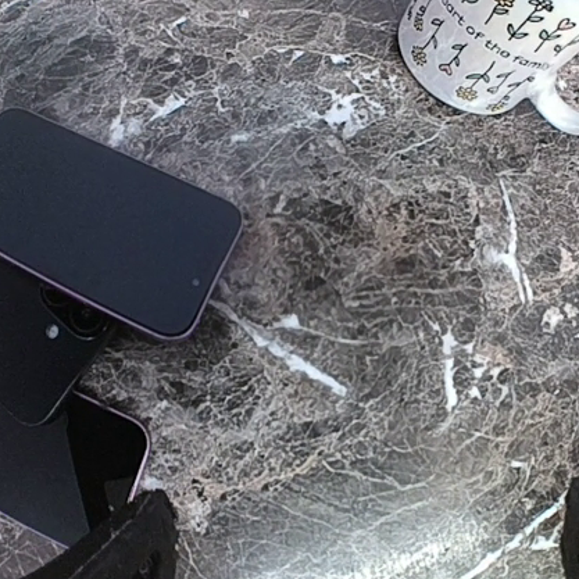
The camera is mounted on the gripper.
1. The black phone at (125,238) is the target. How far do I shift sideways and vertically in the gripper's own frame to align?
left: 4.1 in, up: 0.9 in
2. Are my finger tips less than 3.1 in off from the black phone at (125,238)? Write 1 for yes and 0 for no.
0
